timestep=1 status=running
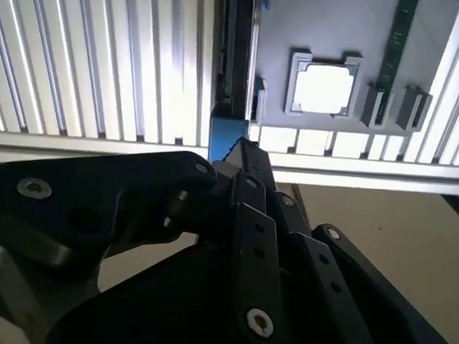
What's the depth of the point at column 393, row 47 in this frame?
About 28.4 centimeters from the camera.
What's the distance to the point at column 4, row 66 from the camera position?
About 32.3 centimeters from the camera.
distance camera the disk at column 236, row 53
The depth is 15.9 centimeters.
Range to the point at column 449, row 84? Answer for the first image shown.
31.1 centimeters or so.
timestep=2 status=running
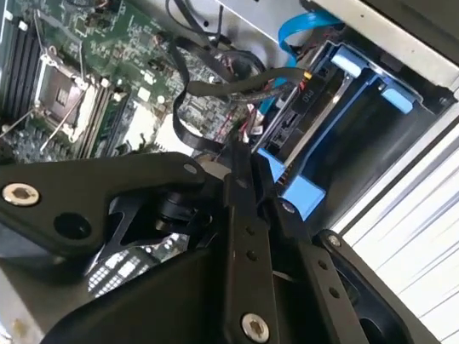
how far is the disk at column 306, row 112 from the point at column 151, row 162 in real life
Roughly 11.9 centimeters.
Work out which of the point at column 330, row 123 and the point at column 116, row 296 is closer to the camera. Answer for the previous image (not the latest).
The closer one is the point at column 116, row 296.
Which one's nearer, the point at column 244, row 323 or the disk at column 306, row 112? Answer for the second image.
It's the point at column 244, row 323.
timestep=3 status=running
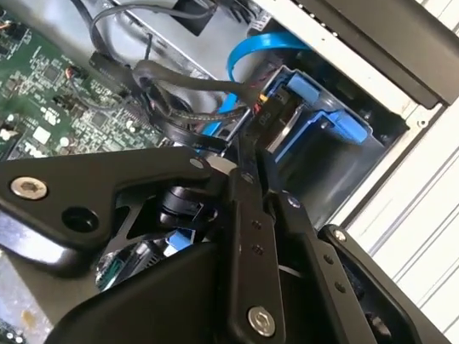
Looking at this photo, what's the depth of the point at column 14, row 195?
That's 6.8 centimeters.
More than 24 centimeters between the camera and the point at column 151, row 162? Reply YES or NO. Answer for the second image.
NO
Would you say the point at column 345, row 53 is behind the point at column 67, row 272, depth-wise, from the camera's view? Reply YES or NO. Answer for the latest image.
YES
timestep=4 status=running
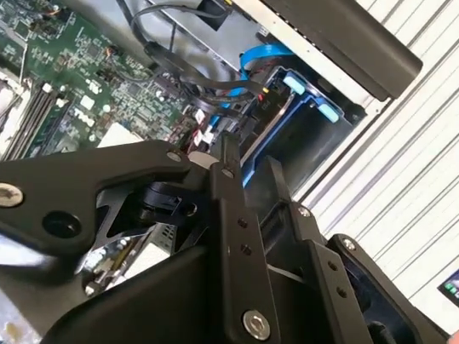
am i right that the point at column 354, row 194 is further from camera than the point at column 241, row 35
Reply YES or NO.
YES
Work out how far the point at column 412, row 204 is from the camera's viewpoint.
Maybe 41.2 centimeters.
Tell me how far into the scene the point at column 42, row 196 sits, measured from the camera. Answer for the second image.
Close to 7.3 centimeters.
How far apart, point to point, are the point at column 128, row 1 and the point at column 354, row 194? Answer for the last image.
34.3 centimeters
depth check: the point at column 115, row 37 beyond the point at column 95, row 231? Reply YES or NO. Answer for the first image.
YES
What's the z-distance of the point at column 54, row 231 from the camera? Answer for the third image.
Roughly 6.6 centimeters from the viewpoint.
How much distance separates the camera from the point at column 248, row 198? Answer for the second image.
The camera is 10.9 centimeters from the point at column 248, row 198.
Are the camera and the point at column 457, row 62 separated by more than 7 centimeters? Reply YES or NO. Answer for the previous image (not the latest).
YES
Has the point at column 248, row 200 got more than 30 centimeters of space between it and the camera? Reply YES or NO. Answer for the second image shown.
NO
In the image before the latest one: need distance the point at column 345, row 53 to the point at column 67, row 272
Roughly 14.3 centimeters.
